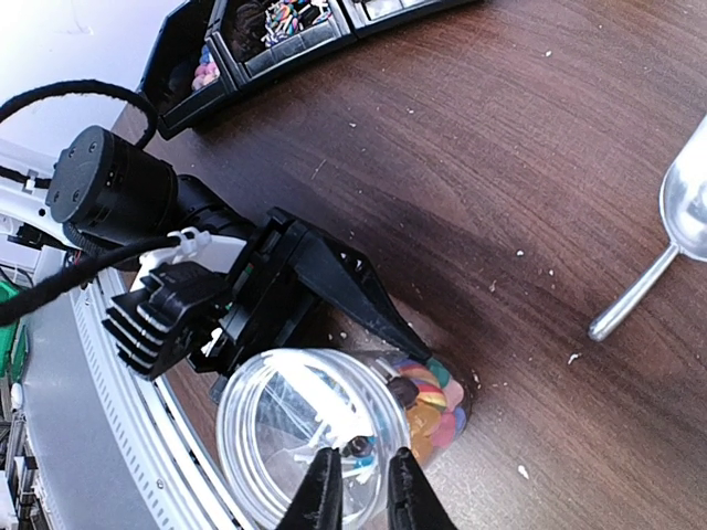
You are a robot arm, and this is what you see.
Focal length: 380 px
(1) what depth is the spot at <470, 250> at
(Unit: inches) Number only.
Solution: 8.5
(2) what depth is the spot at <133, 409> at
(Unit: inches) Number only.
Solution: 13.0
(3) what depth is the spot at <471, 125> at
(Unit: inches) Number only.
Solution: 9.2
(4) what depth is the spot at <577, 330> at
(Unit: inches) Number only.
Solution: 7.0
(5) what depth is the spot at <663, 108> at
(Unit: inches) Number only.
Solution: 6.8
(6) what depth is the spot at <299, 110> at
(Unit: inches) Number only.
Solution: 12.3
